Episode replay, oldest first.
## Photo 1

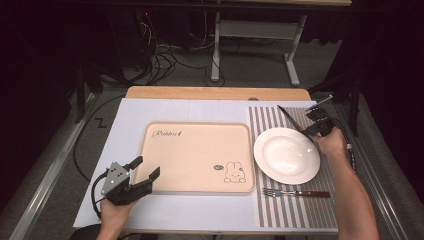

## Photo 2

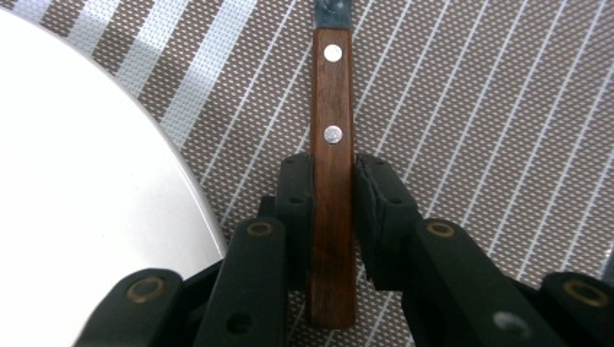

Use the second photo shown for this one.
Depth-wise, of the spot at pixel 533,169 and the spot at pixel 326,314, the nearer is the spot at pixel 326,314.
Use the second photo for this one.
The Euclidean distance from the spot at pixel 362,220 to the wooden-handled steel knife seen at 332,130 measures 2.8 cm.
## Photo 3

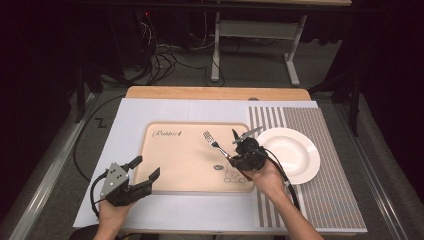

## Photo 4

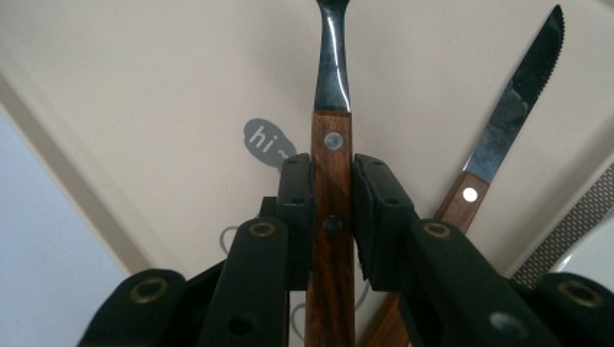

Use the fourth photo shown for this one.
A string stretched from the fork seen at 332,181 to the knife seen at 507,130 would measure 10.1 cm.
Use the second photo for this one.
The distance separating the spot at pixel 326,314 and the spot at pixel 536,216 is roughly 8.5 cm.
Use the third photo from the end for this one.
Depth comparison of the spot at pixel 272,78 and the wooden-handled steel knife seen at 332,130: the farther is the spot at pixel 272,78.
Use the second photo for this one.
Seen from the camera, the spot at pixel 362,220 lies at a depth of 8.2 cm.
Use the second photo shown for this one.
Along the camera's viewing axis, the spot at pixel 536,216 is 11.3 cm out.
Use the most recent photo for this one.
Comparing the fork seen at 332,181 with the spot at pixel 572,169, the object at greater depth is the spot at pixel 572,169.
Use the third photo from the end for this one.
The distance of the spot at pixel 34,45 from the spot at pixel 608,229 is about 18.6 cm.
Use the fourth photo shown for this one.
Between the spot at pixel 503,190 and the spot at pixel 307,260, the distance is 11.1 cm.
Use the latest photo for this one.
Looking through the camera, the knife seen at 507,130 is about 14.4 cm away.
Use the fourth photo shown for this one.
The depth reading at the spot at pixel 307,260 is 7.6 cm.
